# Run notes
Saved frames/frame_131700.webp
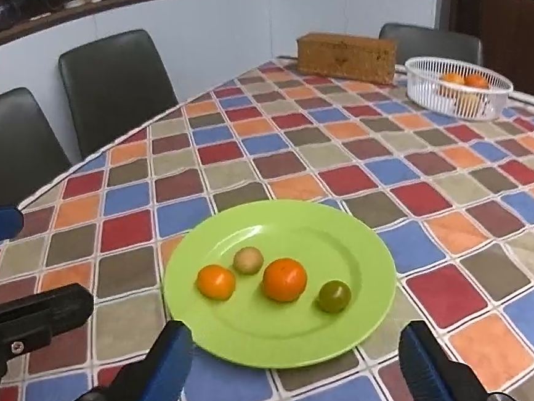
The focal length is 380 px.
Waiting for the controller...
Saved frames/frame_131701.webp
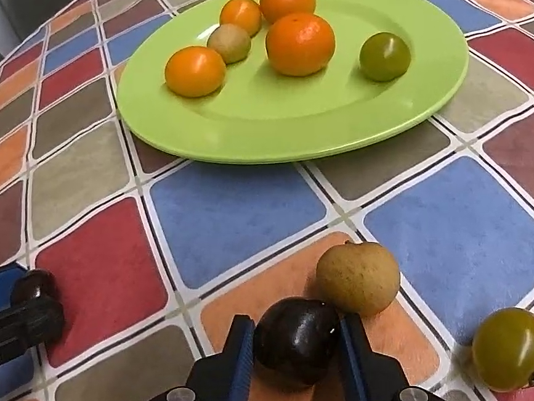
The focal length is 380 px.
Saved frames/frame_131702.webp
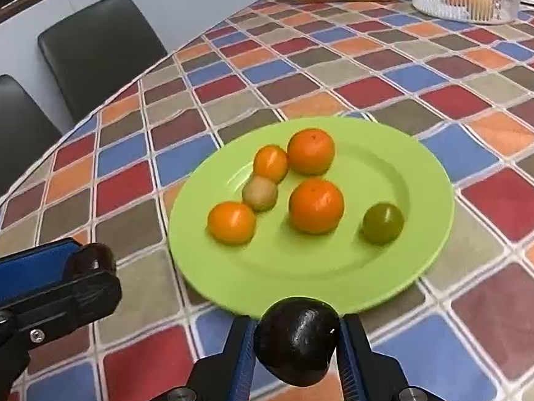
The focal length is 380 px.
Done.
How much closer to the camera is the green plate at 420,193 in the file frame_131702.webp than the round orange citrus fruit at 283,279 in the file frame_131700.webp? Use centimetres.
5.2

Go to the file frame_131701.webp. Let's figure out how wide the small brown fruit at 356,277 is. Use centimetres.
2.8

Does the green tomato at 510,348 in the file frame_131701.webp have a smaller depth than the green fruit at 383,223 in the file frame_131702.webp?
yes

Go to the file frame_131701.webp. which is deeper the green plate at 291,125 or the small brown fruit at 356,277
green plate

